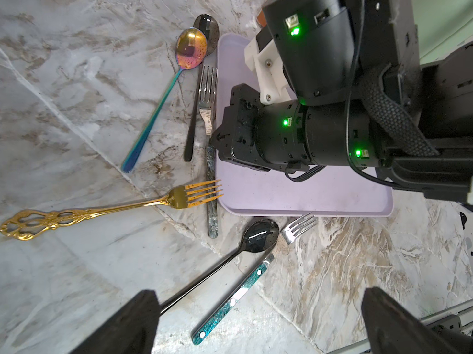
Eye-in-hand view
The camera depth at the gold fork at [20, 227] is 0.199 m.
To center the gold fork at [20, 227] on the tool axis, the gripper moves 0.221 m left and 0.041 m down.
